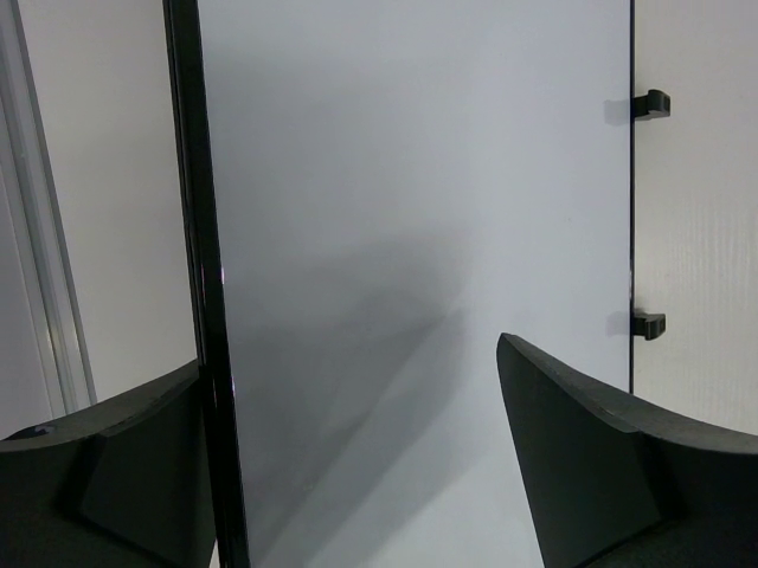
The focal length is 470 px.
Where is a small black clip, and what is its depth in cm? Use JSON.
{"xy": [654, 105], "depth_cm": 29.8}
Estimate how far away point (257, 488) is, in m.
0.142
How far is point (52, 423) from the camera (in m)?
0.081
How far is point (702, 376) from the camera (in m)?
0.347
